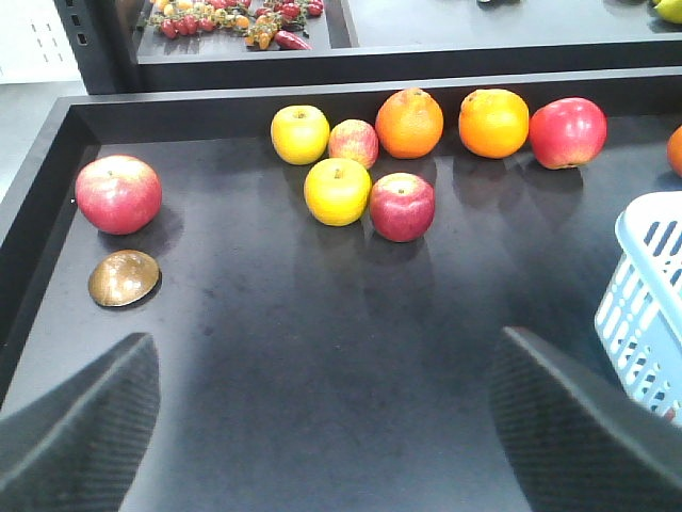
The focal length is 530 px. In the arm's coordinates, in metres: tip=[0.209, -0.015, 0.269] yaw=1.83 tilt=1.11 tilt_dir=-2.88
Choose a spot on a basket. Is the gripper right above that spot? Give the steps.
Basket: at (637, 319)
Spot straight below the gripper: below the picture
Error right in the picture ≈ 0.258 m
Error up in the picture ≈ 0.180 m
Picture right, in the arm's axes = (cos(yaw), sin(yaw)) = (cos(1.83), sin(1.83)) = (-0.256, 0.967)
Picture up, in the arm's axes = (-sin(yaw), cos(yaw)) = (-0.967, -0.256)
Move = error right · picture right + error up · picture up = 0.258 · (-0.256, 0.967) + 0.180 · (-0.967, -0.256) = (-0.240, 0.203) m
Goal = tip + move = (0.209, -0.015) + (-0.240, 0.203) = (-0.031, 0.188) m
Distance to move = √((-0.240)² + 0.203²) = 0.314 m
Lined up (within 0.02 m)? 0.314 ≥ 0.02, so no
